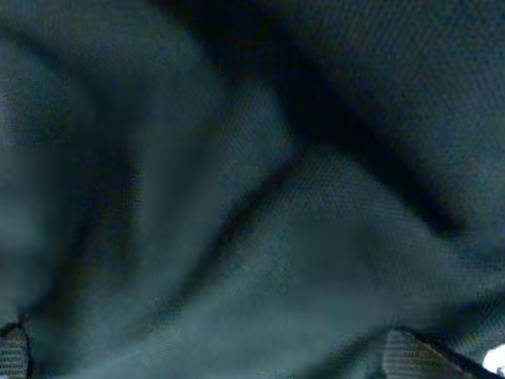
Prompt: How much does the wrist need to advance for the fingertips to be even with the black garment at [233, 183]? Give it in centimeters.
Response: 1

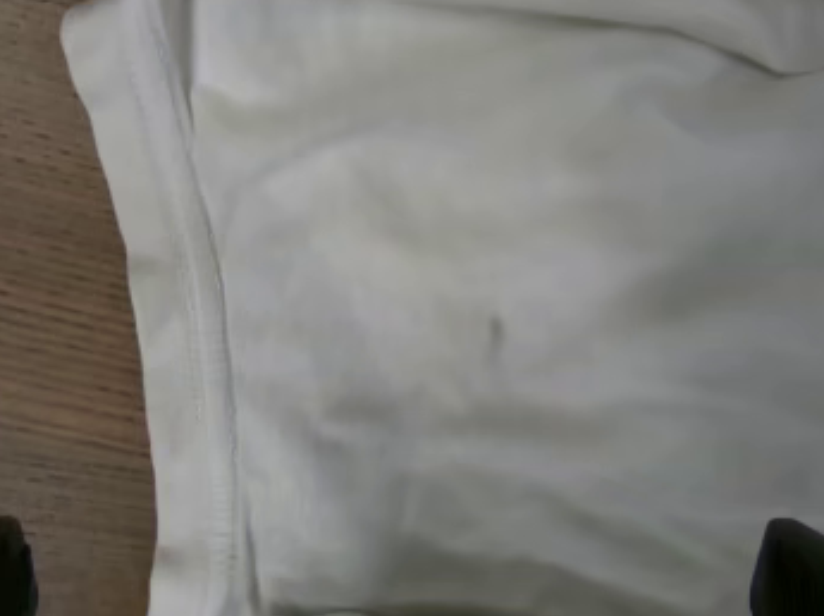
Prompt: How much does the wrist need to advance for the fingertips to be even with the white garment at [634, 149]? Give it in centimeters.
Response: 11

